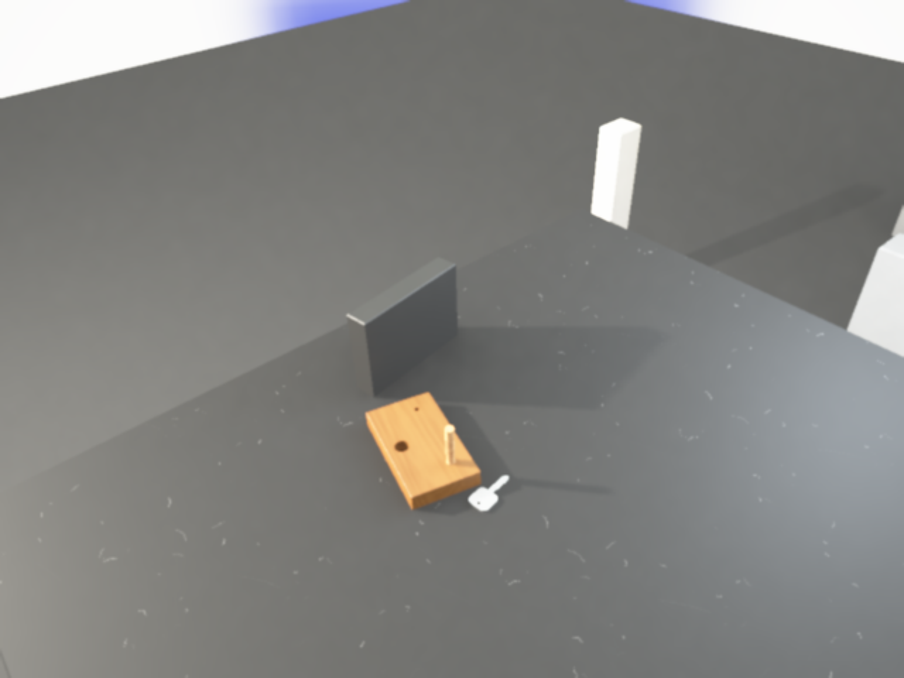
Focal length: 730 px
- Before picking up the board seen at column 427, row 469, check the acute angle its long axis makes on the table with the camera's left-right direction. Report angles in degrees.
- 65 deg
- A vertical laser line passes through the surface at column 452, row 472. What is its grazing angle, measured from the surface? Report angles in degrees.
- 89 deg
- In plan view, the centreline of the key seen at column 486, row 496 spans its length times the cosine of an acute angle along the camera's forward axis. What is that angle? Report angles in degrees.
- 43 deg
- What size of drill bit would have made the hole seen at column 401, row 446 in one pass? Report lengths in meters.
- 0.014 m
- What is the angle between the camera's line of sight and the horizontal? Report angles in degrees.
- 38 deg
